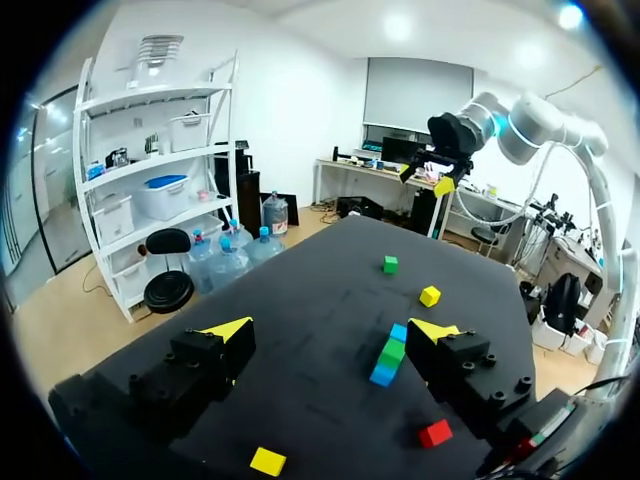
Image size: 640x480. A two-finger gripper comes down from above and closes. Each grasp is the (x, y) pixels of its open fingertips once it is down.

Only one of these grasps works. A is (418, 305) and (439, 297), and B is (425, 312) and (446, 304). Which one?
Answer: A

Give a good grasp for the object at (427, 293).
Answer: [[420, 289], [441, 311]]

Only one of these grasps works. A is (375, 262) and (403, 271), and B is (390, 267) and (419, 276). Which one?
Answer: A

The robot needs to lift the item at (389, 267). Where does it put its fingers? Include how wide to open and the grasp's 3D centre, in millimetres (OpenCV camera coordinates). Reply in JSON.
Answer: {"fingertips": [[378, 266], [398, 269]], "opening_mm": 52, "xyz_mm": [150, 59, 515]}

